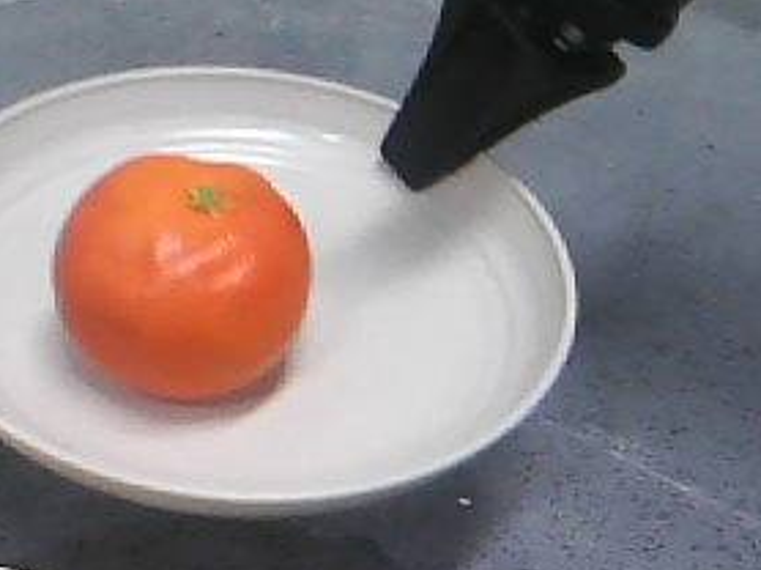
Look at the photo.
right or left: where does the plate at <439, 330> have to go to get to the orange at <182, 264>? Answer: left
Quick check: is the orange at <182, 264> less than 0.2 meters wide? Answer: yes
